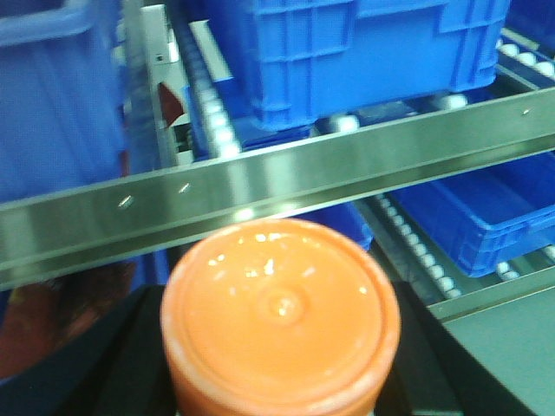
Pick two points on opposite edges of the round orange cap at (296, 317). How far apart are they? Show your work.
Physical span ≈ 4.8 cm
Endpoints: (160, 317), (400, 317)
Apparent span = 400 − 160 = 240 px
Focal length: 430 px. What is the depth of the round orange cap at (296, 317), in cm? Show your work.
Depth = focal length × physical span / apparent span = 430 × 4.8 / 240 = 8.6 cm
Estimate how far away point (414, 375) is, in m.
0.077
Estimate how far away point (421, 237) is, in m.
1.029
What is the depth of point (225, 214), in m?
0.466
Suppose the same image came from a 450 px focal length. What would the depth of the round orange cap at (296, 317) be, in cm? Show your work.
Depth = focal length × physical span / apparent span = 450 × 4.8 / 240 = 9.0 cm
